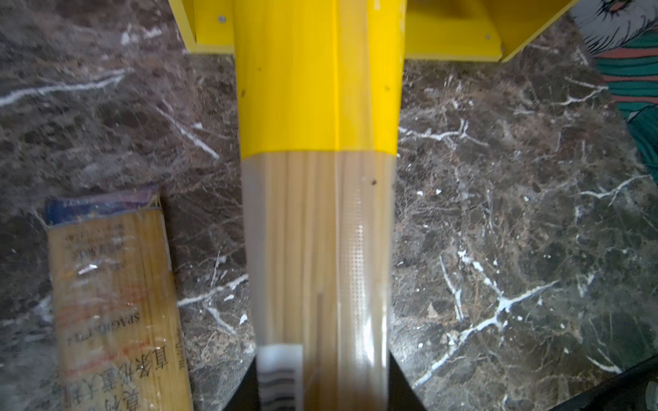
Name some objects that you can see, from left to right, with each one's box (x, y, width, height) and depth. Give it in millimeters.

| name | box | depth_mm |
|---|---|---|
| clear spaghetti package | [45, 187, 148, 224] | 174 |
| yellow box | [169, 0, 408, 62] | 394 |

